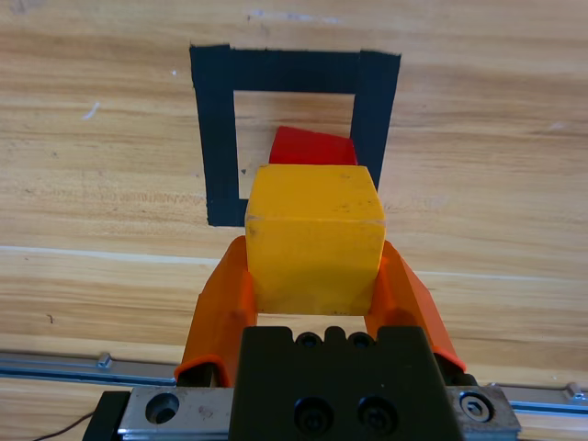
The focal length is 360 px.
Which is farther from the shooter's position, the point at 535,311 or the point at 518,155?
the point at 535,311

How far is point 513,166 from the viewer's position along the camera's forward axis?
0.649 ft

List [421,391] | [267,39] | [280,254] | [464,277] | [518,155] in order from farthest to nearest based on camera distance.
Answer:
[464,277] > [518,155] > [267,39] > [280,254] > [421,391]

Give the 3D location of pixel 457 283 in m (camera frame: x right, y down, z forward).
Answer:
(0.112, 0.038, 0.244)

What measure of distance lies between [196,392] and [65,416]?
0.389 meters

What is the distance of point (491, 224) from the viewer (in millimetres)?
218

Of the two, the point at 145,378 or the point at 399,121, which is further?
the point at 145,378

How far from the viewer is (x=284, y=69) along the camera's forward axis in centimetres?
17.8

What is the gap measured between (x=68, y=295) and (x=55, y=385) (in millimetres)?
128

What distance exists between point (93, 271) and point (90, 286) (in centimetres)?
1.6

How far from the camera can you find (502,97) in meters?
0.179

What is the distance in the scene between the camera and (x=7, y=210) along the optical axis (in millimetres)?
233

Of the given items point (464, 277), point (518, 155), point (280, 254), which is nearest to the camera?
point (280, 254)

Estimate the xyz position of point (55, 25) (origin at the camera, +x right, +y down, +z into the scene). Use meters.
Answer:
(-0.116, -0.099, 0.173)

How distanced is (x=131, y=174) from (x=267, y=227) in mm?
140

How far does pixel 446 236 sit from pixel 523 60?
10.2cm

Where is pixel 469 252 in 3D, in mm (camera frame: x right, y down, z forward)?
(113, 15, 230)

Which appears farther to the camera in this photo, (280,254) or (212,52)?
(212,52)

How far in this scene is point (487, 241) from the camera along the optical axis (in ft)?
0.737

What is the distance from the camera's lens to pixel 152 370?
0.302 metres

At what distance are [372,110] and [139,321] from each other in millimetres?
231

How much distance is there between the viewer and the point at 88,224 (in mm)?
235

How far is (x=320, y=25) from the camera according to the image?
0.167 m
